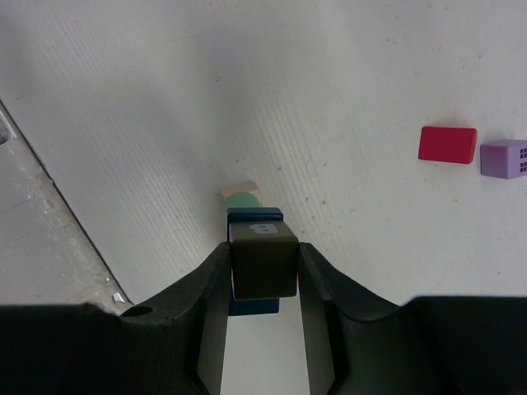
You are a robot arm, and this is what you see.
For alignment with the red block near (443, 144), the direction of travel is right.
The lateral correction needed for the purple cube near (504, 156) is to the right.
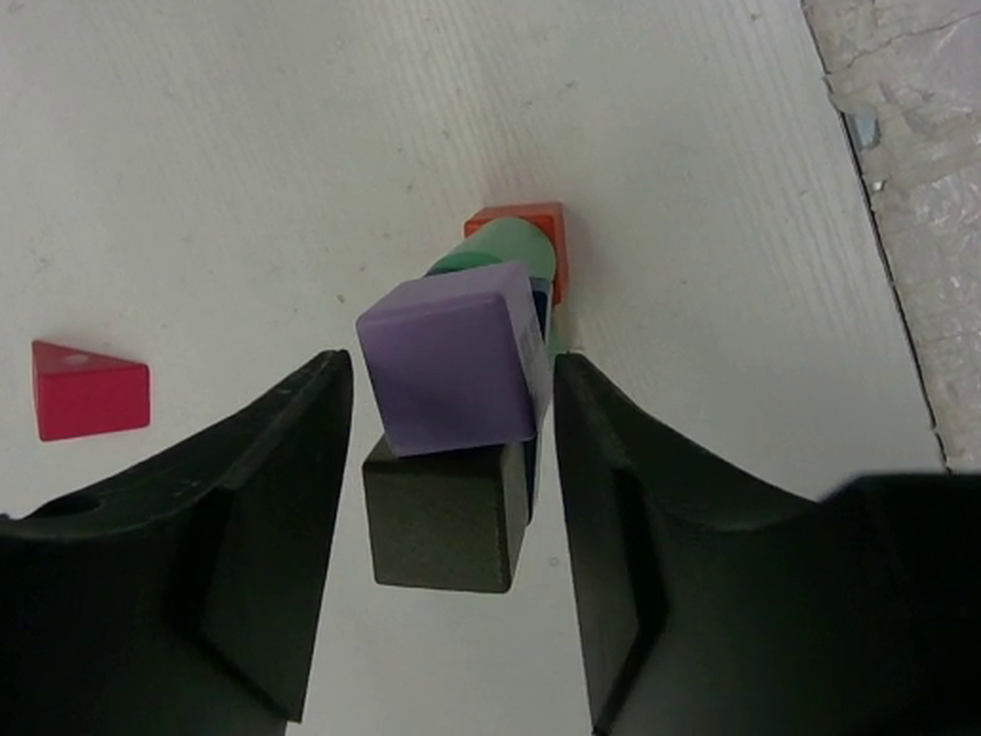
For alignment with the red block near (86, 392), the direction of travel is left.
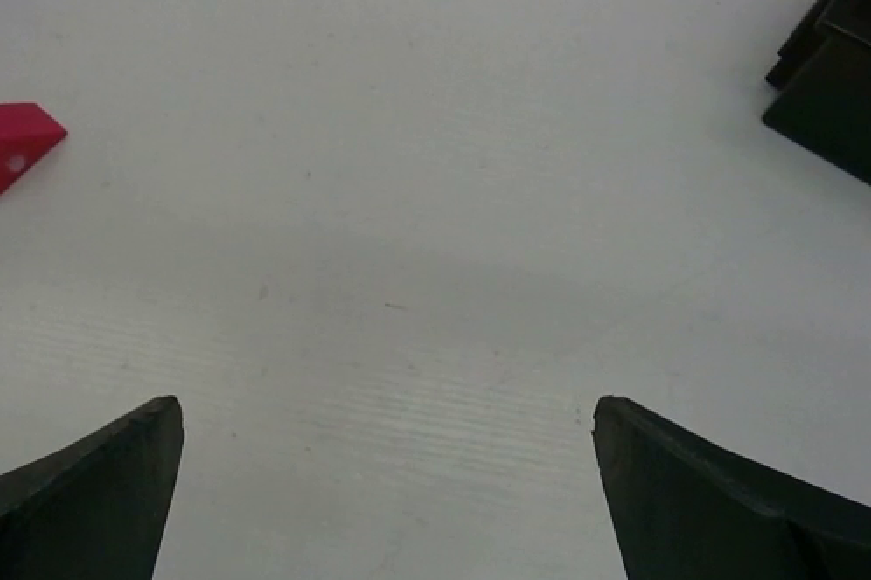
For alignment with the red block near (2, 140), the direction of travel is left.
